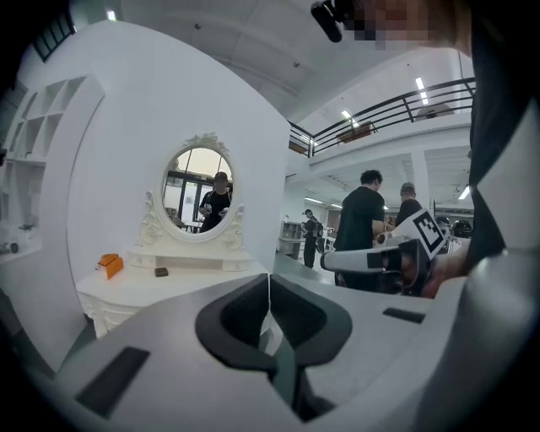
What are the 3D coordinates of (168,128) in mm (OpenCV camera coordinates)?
(-651, -558, 593)

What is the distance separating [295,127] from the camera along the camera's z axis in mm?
3317

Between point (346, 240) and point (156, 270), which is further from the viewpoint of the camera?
point (346, 240)

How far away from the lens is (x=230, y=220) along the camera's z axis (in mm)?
841

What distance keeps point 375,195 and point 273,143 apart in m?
1.056

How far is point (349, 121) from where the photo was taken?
2.520 meters

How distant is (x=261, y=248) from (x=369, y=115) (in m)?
3.786

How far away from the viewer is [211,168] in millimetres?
800

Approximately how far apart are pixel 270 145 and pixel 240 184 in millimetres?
440

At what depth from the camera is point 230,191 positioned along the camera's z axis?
855 millimetres

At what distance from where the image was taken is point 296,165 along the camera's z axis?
3.154m

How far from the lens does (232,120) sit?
0.798m

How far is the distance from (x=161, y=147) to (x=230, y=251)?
0.827m

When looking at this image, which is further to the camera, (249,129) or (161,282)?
(249,129)

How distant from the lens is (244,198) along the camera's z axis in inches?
35.22

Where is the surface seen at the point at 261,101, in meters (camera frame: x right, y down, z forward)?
(-0.070, -1.025, 0.921)

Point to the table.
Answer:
[144,291]

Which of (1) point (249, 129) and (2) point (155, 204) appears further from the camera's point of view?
(1) point (249, 129)
